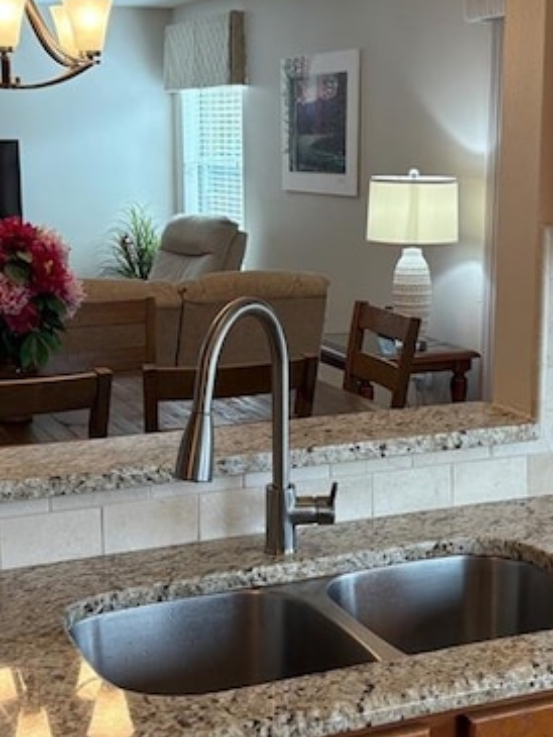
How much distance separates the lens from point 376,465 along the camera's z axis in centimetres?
208

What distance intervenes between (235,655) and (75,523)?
0.32m

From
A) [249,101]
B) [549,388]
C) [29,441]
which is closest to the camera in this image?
[549,388]

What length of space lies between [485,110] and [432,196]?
49 centimetres

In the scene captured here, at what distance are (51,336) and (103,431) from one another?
373 mm

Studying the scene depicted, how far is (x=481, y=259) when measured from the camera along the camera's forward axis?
18.0ft

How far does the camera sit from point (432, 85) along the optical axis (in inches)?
228

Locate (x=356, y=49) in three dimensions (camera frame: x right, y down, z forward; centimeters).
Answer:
(42, -168, 648)

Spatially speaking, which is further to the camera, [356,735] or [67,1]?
[67,1]

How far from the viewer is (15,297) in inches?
117

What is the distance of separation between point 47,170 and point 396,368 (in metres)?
6.20

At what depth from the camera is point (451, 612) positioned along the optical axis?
1.98 meters

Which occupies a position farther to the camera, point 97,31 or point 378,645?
point 97,31

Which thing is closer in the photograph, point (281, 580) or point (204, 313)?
point (281, 580)

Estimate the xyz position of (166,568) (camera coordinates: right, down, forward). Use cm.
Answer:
(-16, 30, 186)

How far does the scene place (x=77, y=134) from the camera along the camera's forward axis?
9.45 m

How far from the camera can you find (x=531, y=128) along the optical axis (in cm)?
214

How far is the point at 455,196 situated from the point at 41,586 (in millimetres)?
3845

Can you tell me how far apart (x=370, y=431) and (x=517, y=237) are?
443mm

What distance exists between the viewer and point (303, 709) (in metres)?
1.40

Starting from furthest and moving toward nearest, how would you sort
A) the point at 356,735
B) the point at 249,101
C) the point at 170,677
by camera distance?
the point at 249,101, the point at 170,677, the point at 356,735

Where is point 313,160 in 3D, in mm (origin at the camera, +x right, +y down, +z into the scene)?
(218, -1192, 7055)

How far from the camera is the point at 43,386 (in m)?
2.68
